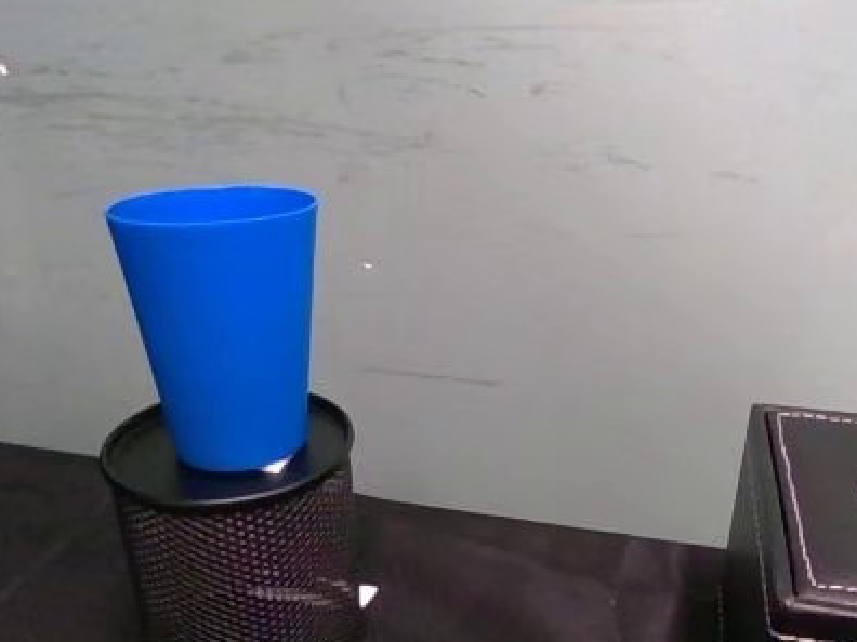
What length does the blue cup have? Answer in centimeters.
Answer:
9.3 cm
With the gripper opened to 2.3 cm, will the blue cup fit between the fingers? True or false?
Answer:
false
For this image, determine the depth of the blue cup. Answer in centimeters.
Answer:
23.3 cm
